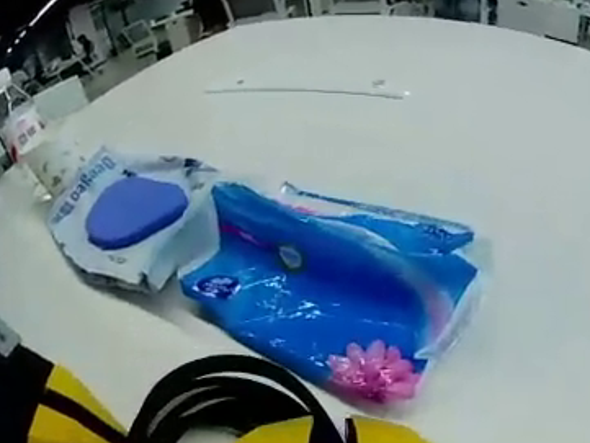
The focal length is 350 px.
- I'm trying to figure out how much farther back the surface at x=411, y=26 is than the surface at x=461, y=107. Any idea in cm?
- about 33.7 centimeters
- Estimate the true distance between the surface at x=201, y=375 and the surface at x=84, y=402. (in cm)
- about 5.8 centimeters
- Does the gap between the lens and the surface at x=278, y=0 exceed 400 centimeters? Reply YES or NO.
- NO
